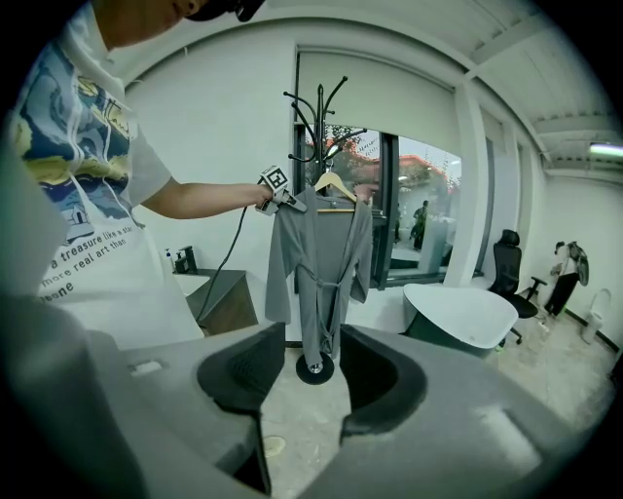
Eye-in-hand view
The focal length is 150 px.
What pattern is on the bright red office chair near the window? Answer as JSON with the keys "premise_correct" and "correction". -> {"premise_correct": false, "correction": "The office chair is black, not bright red."}
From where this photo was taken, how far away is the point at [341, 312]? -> 735 millimetres or so.
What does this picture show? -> A fisheye view shows a person in a printed white T-shirt reaching a handheld device toward a grey robe hanging on a coat stand, in a room with a bathtub and an office chair.
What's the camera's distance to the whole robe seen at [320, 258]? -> Approximately 638 millimetres.
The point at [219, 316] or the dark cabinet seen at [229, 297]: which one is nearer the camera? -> The nearer one is the point at [219, 316].
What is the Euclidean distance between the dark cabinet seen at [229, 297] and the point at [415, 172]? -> It comes to 1633 millimetres.
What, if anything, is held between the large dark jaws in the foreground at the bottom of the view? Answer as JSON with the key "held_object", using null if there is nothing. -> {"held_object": null}
